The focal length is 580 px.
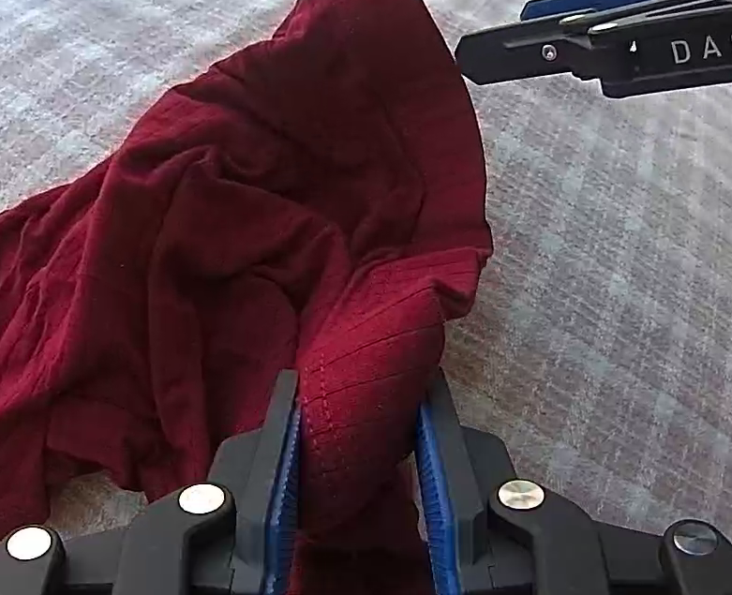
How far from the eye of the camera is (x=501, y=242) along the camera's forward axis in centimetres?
24.1

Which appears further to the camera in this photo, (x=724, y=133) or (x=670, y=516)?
(x=724, y=133)

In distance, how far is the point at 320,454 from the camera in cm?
10.7

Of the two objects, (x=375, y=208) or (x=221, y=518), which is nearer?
(x=221, y=518)

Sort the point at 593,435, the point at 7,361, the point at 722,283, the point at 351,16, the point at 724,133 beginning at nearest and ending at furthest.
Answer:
the point at 7,361
the point at 351,16
the point at 593,435
the point at 722,283
the point at 724,133

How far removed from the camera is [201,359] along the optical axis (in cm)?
15.5

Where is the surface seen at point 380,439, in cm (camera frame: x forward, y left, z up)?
(10.9, -0.3, -2.7)

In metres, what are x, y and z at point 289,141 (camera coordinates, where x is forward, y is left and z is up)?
(0.185, 0.026, 0.051)

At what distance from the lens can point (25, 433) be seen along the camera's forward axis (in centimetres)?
13.6

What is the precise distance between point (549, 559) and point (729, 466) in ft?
0.652

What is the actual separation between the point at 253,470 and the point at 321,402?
0.089ft

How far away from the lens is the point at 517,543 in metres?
0.074

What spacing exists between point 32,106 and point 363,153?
6.34 inches

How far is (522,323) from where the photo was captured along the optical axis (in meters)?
0.222

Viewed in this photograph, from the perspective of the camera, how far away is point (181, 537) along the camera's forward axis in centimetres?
7.0

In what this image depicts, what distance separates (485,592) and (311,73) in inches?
6.33

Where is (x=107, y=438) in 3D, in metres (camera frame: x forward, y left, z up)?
(0.143, 0.070, -0.040)

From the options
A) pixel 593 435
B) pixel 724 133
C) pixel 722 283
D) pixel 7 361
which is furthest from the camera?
pixel 724 133

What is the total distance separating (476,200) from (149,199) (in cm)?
10.2

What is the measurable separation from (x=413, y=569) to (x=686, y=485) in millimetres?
141

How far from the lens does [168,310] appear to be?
0.151 m

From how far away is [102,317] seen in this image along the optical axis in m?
0.142
